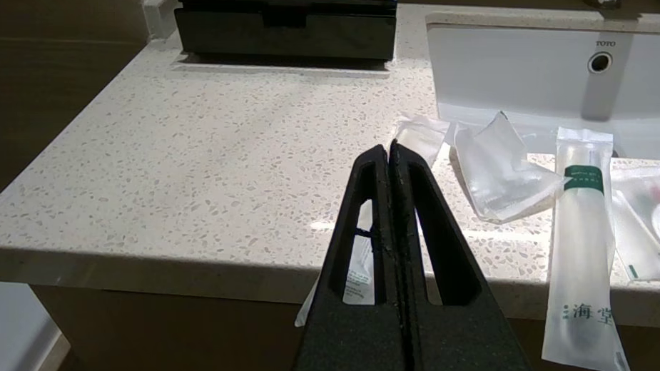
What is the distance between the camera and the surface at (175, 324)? 0.351 meters
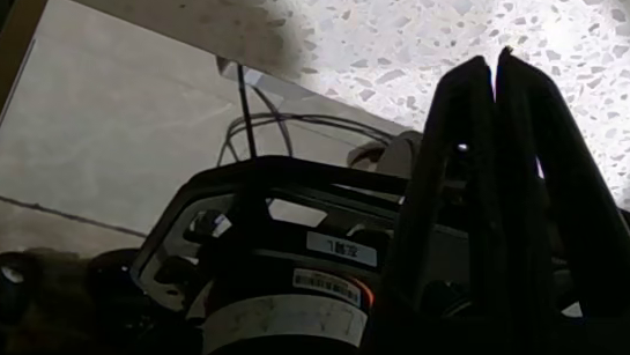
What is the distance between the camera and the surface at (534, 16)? 0.166 meters
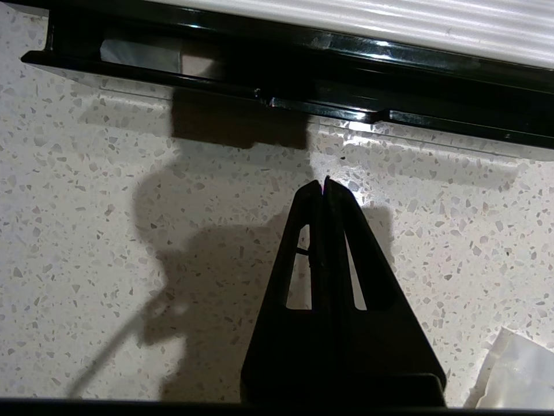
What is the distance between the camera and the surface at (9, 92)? 0.202 meters
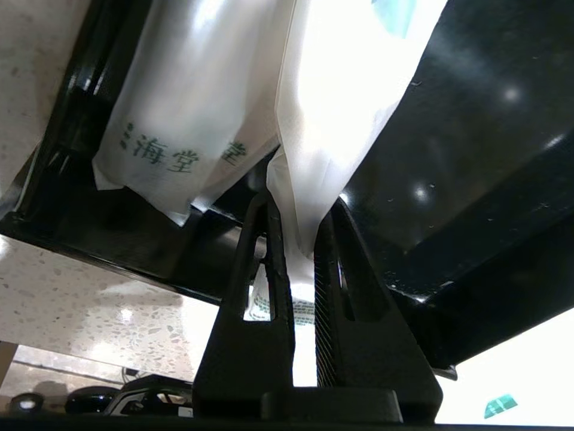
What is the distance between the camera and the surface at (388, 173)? 0.168 meters
